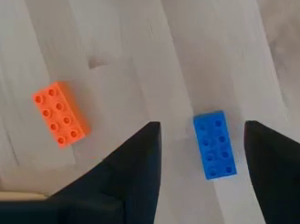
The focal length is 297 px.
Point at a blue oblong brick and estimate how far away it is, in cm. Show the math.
Location: (213, 145)
Endpoints: (207, 113), (221, 177)
Size in pixels = sqrt((221 - 207)^2 + (177 - 113)^2) = 66 px
Real size: about 6.7 cm
Depth = focal length * real size / size in pixels = 297 * 6.7 / 66 = 30.2 cm
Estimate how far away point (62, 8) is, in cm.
31.5
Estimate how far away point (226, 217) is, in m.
0.327
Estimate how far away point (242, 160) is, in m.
0.319
